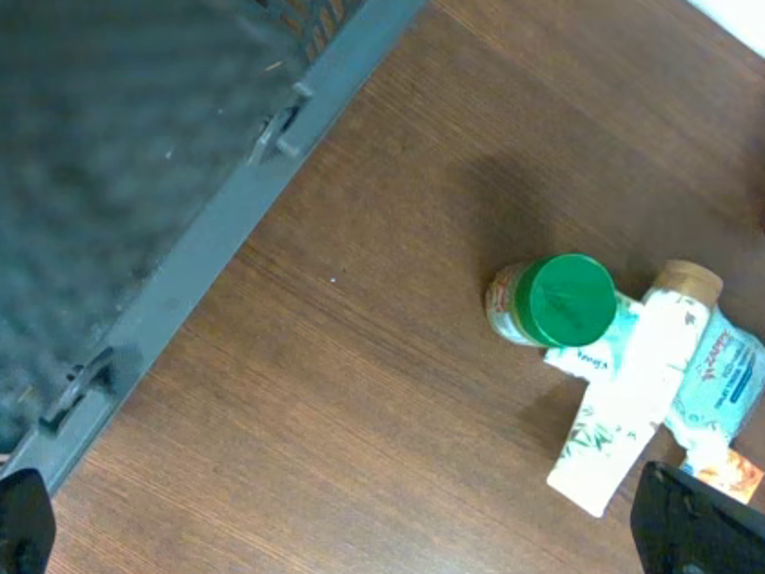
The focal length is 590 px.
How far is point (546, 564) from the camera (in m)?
0.482
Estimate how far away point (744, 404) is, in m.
0.476
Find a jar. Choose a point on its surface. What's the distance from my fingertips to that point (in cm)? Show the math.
Where the fingertips would meet: at (341, 499), depth: about 9.5 cm
Jar: at (549, 295), depth: about 40.5 cm
Ahead = object depth - fingertip depth = 40.5 - 9.5 = 31.0 cm
Right of the fingertips: about 14.0 cm
Down from the fingertips: about -3.0 cm
Total distance = sqrt(ahead^2 + right^2 + down^2) = sqrt(31.0^2 + 14.0^2 + (-3.0)^2) = 34.1 cm
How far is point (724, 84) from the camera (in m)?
0.533
